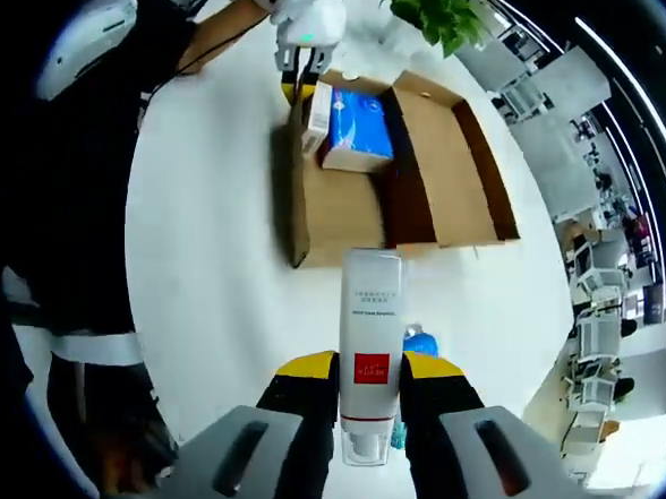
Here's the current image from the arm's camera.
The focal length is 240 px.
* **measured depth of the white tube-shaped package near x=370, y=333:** 94 millimeters.
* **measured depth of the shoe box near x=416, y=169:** 295 millimeters.
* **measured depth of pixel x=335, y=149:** 305 millimeters.
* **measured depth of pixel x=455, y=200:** 302 millimeters.
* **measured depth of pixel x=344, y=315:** 97 millimeters.
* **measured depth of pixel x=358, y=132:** 315 millimeters.
